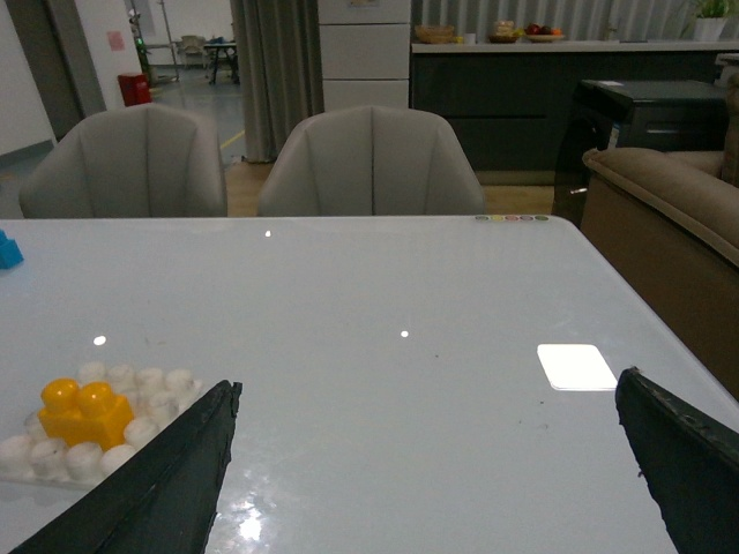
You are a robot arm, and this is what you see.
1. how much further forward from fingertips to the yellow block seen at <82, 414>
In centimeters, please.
19.5 centimeters
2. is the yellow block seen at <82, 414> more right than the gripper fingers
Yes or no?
no
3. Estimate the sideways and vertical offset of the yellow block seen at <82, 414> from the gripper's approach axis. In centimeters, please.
left 24.7 centimeters; down 21.4 centimeters
